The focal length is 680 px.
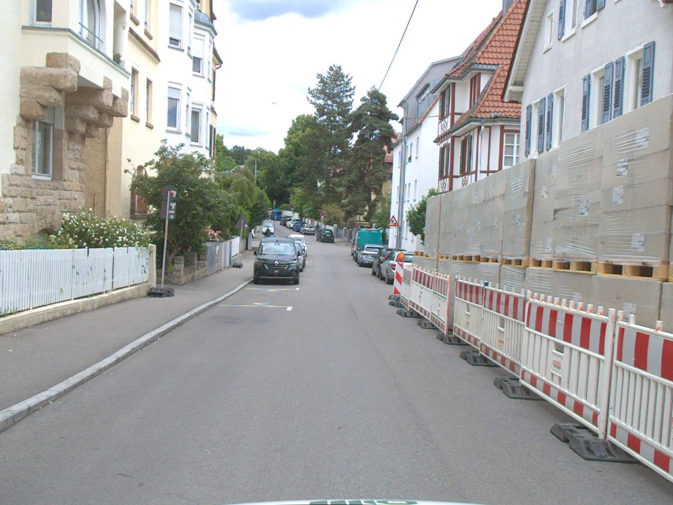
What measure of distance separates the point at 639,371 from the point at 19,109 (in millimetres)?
13456

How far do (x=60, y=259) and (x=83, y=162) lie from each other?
6.98m

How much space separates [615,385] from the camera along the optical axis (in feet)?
17.9

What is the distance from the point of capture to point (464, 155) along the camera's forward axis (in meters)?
33.1

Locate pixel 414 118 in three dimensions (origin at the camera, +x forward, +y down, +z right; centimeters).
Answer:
(5293, -991, 608)

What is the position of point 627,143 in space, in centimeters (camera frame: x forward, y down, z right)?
(592, -90, 253)

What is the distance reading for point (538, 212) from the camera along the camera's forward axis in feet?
28.5

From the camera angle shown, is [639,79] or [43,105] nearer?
[43,105]

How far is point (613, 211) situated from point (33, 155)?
43.0ft

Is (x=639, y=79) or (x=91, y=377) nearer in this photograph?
(x=91, y=377)

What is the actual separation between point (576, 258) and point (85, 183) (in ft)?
49.0

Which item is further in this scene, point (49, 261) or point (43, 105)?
point (43, 105)

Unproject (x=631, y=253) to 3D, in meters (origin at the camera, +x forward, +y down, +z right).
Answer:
(5.74, 0.01, 2.48)

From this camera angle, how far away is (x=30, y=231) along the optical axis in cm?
1504

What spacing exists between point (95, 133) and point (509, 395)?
47.3 ft

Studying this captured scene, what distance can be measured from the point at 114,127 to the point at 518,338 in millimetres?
17417

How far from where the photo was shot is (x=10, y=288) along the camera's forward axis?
10.1m

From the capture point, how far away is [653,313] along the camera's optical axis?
505 cm

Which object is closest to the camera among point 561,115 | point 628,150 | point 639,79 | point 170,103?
point 628,150

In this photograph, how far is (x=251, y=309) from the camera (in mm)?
16537

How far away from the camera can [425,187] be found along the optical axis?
45.7 m

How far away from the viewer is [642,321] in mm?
5504

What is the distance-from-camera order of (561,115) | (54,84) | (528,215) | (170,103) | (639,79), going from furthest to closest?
1. (170,103)
2. (561,115)
3. (639,79)
4. (54,84)
5. (528,215)
